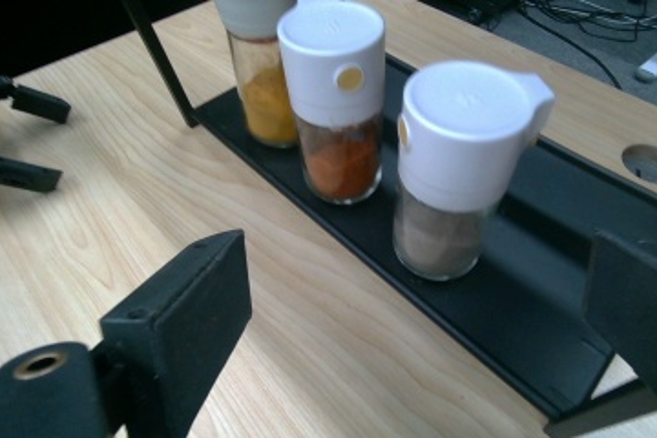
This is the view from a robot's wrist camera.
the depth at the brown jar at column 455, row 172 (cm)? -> Somewhere near 17.9 cm.
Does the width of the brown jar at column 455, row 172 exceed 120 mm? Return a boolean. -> false
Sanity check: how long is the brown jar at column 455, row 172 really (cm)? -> I make the brown jar at column 455, row 172 about 12.5 cm.
